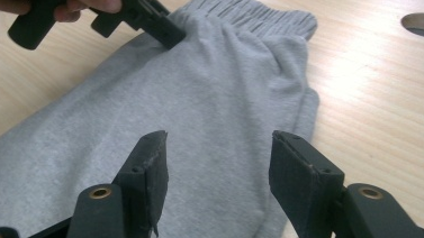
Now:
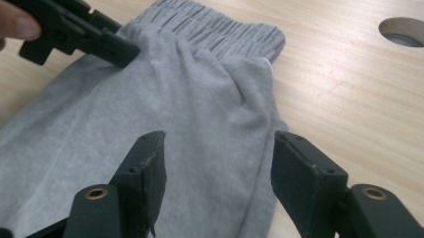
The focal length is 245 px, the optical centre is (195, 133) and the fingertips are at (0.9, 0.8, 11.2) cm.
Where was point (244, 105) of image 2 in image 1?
[282, 75]
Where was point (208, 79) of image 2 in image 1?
[252, 52]
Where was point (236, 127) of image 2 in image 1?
[275, 92]
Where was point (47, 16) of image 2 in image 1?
out of view
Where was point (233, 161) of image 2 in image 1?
[273, 117]
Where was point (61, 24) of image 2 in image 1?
[137, 3]
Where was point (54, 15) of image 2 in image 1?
out of view
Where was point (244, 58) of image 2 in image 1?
[283, 36]
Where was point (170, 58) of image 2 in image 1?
[216, 38]
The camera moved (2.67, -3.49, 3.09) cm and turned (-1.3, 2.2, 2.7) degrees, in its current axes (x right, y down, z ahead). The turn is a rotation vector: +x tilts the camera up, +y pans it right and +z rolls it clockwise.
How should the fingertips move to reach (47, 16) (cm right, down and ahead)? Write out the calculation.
Match in image 1: out of view, so can't triangulate
Estimated depth ≈ 15.2 cm
Right of the camera ≈ -9.3 cm
Down from the camera ≈ -7.4 cm
From the fingertips = (right, down, depth) - fingertips = (-9.3, -7.4, 15.2) - (0.9, 0.8, 11.2) = (-10.2, -8.2, 4.0) cm
Between the fingers? no
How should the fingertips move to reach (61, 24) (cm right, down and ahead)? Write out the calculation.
Match in image 1: (137, 3)
Lens distortion: small
Without the rotation = (137, 3) rotated by (1.3, -2.2, -2.7) degrees = (120, -2)
Shift in x = 120 - 61 = 59 px
Pixels from centre = 120 - 195 = -75 px
Depth = (focal length * move right - pixels from centre * move ahead) / shift = (245 * 2.67 - (-75) * 3.09) / 59 = (654.15 - (-231.75)) / 59 = 885.9 / 59 = 15.0 cm
Right of the camera ≈ -8.3 cm
Down from the camera ≈ -6.8 cm
From the fingertips = (right, down, depth) - fingertips = (-8.3, -6.8, 15.0) - (0.9, 0.8, 11.2) = (-9.2, -7.6, 3.8) cm
Between the fingers? no
